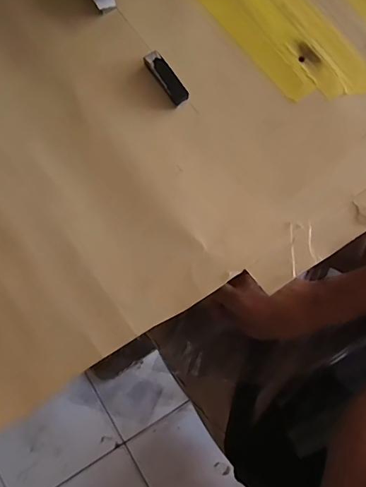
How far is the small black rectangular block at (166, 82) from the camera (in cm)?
25.3
